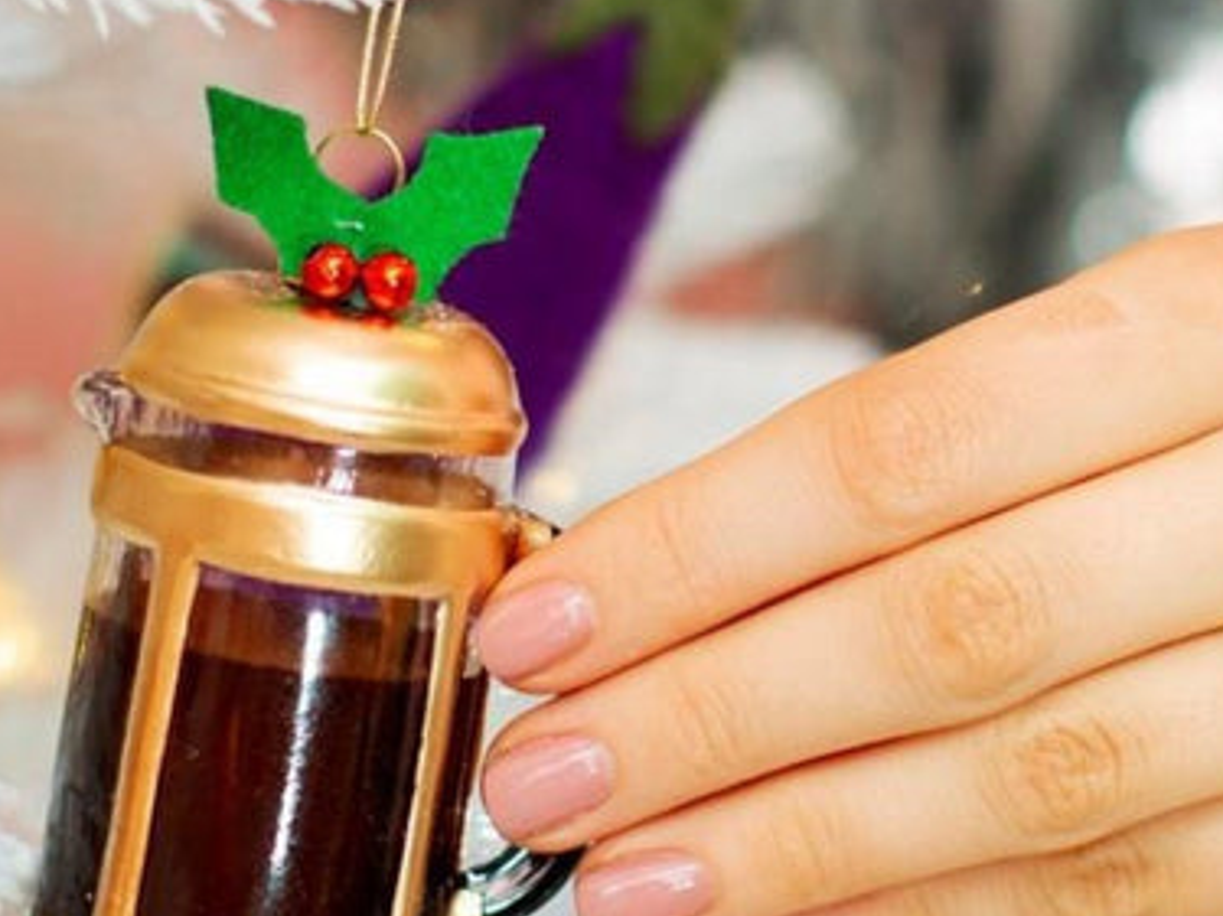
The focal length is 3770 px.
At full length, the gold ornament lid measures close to 0.045m.
